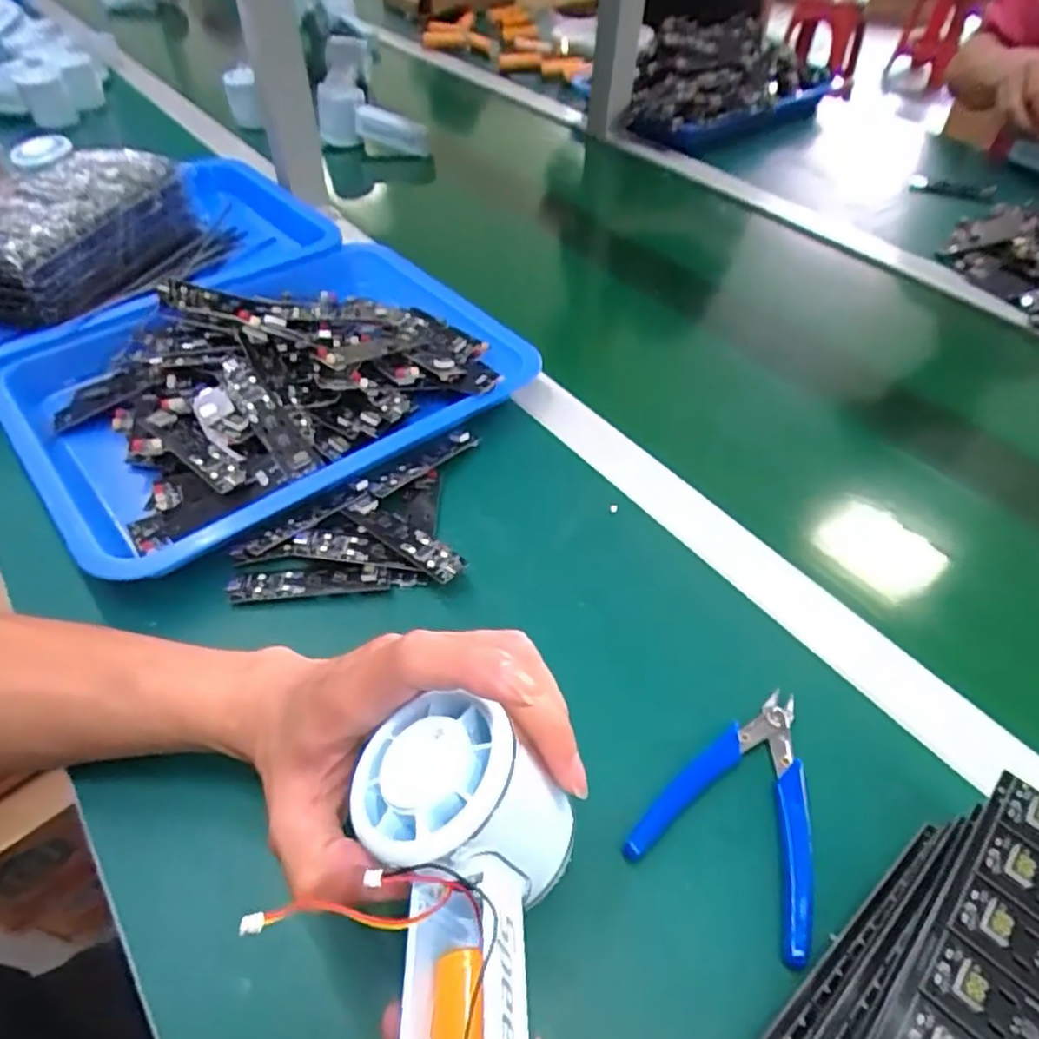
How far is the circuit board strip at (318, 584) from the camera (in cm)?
39.7
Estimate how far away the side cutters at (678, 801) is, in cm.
31.9
